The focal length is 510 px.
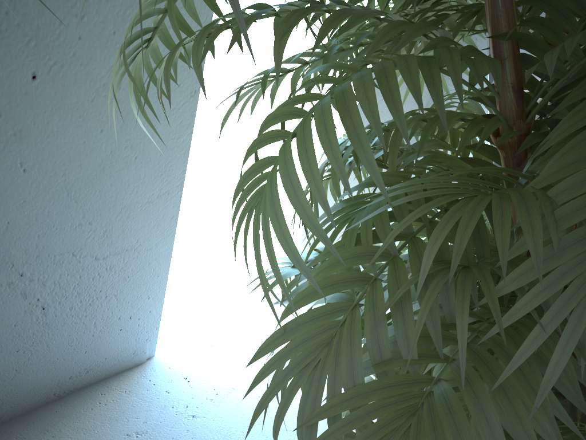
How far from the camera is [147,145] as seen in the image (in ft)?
4.53

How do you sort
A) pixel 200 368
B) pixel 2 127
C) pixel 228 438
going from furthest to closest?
pixel 200 368 → pixel 228 438 → pixel 2 127

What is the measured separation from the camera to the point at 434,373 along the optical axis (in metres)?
0.50

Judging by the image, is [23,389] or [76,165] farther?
[23,389]

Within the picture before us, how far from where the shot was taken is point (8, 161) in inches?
46.0

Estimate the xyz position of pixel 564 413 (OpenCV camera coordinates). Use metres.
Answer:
(0.21, 0.15, 0.40)

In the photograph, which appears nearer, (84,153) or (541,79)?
(541,79)

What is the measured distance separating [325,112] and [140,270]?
1.54 m

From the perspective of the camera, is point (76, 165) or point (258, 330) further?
point (258, 330)

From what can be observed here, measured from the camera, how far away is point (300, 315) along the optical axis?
0.39m

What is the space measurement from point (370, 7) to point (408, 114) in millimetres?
230

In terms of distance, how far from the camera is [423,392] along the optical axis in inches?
13.5

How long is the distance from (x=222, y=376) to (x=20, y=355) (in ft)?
2.53

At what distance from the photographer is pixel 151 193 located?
1.53 metres

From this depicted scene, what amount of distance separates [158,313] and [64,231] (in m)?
0.74

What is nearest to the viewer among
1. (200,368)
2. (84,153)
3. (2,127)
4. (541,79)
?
(541,79)

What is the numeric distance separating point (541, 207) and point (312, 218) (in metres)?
0.16

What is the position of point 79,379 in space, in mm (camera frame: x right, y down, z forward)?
(-880, 658, 2094)

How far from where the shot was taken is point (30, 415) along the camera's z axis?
79.5 inches

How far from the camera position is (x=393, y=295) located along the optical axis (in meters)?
0.38

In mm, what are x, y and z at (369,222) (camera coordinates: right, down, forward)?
(64, 2, 420)

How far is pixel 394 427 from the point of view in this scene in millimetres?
323

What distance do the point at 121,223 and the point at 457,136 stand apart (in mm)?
1145
